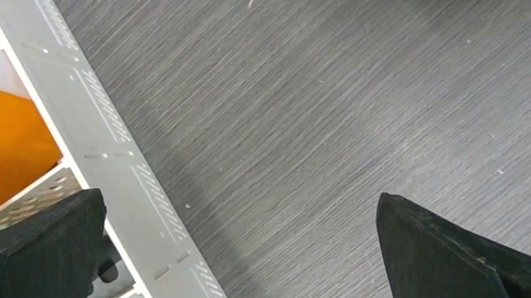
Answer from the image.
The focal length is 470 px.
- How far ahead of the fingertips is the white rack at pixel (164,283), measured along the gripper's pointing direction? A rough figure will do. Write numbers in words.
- three centimetres
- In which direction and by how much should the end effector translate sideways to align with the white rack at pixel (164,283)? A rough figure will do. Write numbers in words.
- four centimetres to the left
